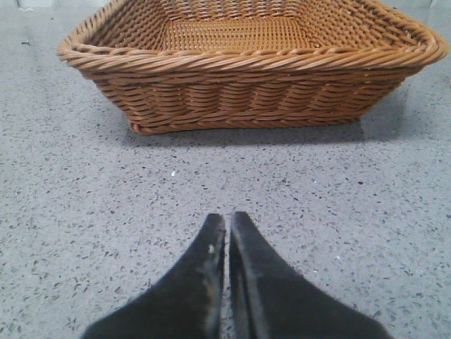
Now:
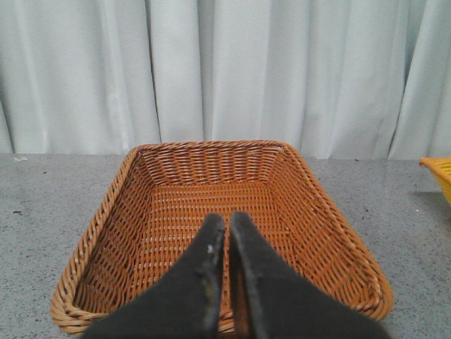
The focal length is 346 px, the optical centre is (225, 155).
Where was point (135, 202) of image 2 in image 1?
[147, 22]
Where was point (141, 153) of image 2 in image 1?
out of view
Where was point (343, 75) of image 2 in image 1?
out of view
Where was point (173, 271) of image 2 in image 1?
on the gripper
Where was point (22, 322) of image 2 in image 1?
[35, 111]
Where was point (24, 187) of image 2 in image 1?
[31, 28]
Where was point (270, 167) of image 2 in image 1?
out of view
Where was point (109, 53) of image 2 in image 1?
out of view
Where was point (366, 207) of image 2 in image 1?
hidden
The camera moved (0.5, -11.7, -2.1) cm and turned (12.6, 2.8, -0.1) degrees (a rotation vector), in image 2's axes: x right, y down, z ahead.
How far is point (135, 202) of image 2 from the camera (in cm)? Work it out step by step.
Match in image 1: (147, 22)
Lens distortion: small
Without the rotation = (147, 22) rotated by (-12.6, -2.8, 0.1) degrees = (134, 103)
Shift in y = 103 - 202 = -99 px
Pixels from centre = 103 - 155 = -52 px
Depth = (focal length * move down - pixels from centre * move ahead) / shift = (346 * (-11.7) - (-52) * (-2.1)) / (-99) = (-4048.2 - 109.2) / (-99) = -4157.4 / (-99) = 42.0 cm
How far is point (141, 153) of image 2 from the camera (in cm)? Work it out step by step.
Match in image 1: out of view, so can't triangulate
Depth by eye ≈ 50.7 cm
